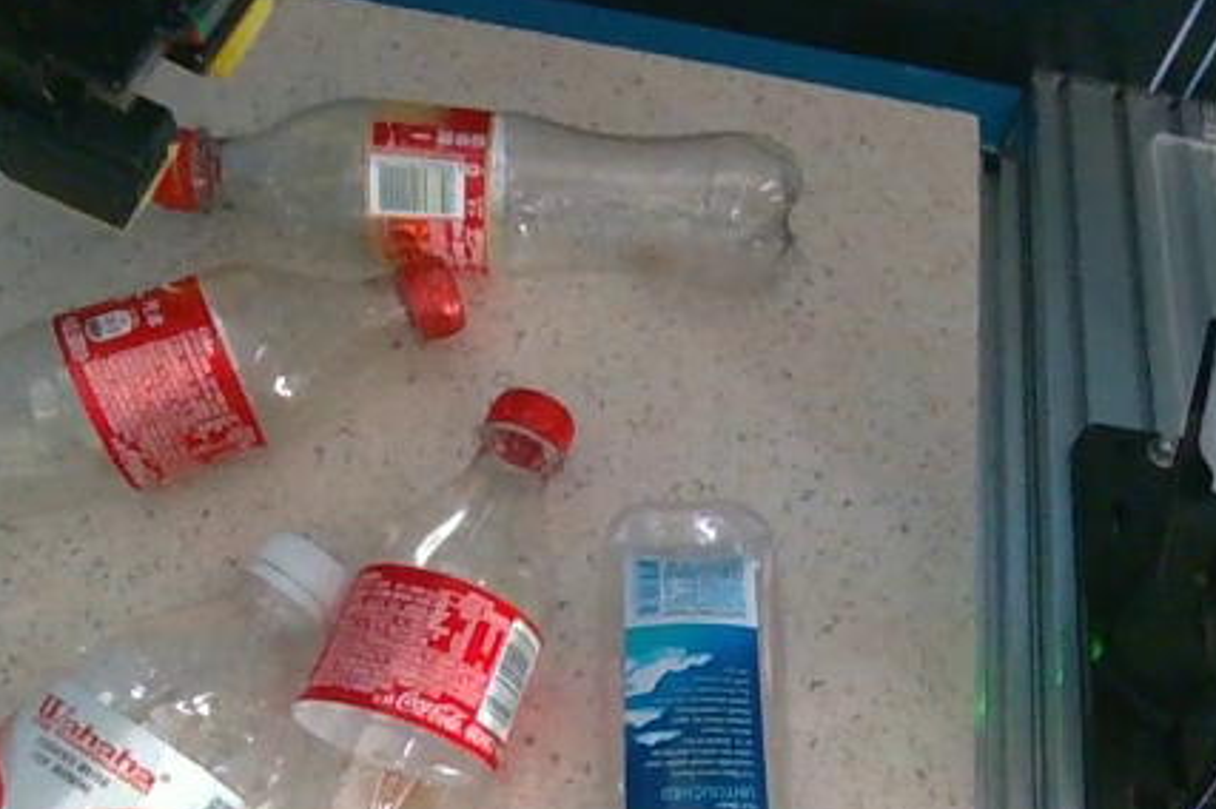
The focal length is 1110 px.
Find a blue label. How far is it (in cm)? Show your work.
Position in the image: (693, 611)
Edges: (625, 692), (761, 692)
Span in pixels = 761 - 625 = 136 px
Real span ≈ 4.0 cm
Distance from the camera = focal length · real span / span in pixels = 1110 · 4.0 / 136 = 32.6 cm
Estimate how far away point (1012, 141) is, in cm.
55.0
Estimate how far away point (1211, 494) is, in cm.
29.1
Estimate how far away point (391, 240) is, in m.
0.41
